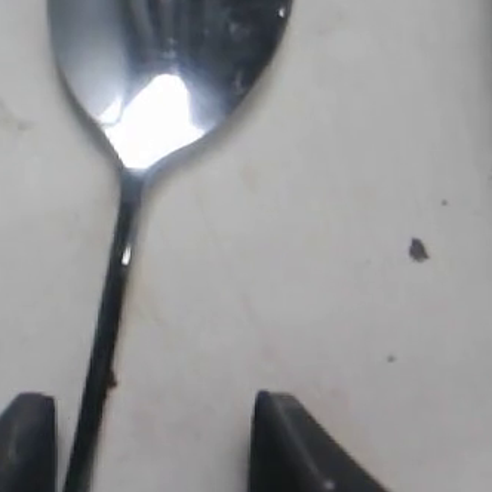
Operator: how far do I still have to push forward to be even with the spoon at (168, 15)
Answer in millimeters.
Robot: 20 mm.
